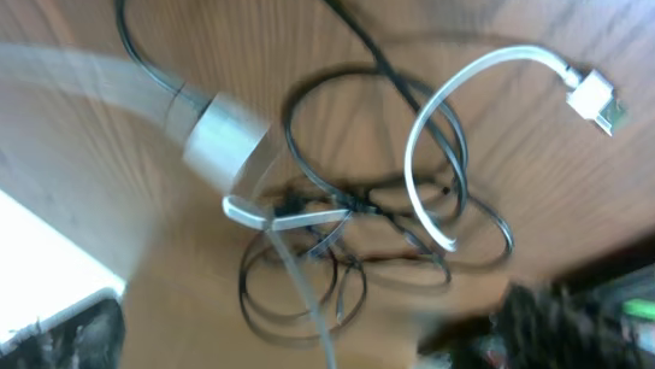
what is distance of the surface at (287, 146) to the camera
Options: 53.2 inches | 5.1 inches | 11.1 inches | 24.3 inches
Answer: 11.1 inches
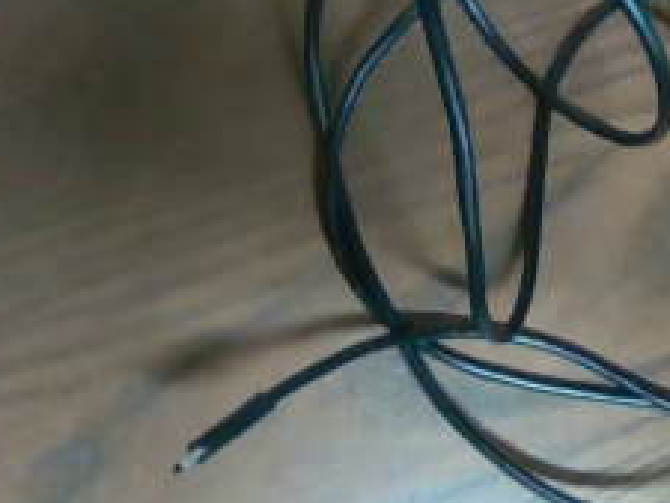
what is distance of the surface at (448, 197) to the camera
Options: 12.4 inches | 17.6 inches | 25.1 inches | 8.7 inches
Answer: 12.4 inches
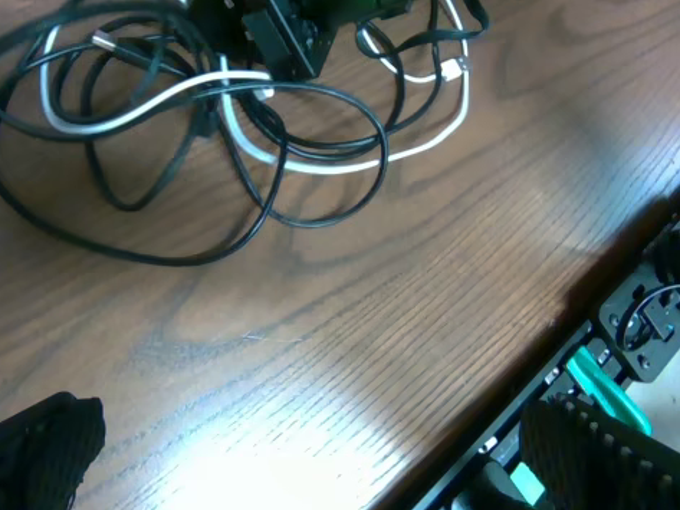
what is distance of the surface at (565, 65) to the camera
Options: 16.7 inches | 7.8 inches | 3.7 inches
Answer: 16.7 inches
